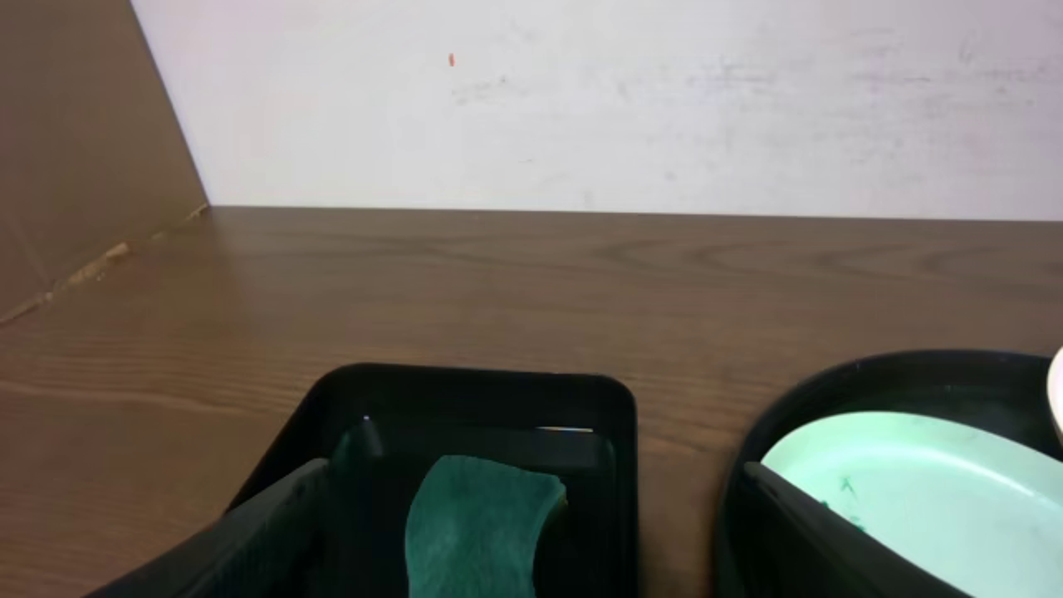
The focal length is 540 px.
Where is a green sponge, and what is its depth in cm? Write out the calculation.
Position in the image: (485, 504)
Endpoints: (407, 519), (535, 548)
Size in the image = √((535 - 407)² + (548 - 519)²) = 131 px
True size ≈ 6.3 cm
Distance = focal length · true size / size in the image = 540 · 6.3 / 131 = 26.0 cm
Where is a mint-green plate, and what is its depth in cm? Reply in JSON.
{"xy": [950, 492], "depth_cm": 27.2}
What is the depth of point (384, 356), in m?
0.410
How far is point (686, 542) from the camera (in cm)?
26.7
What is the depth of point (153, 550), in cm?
27.7
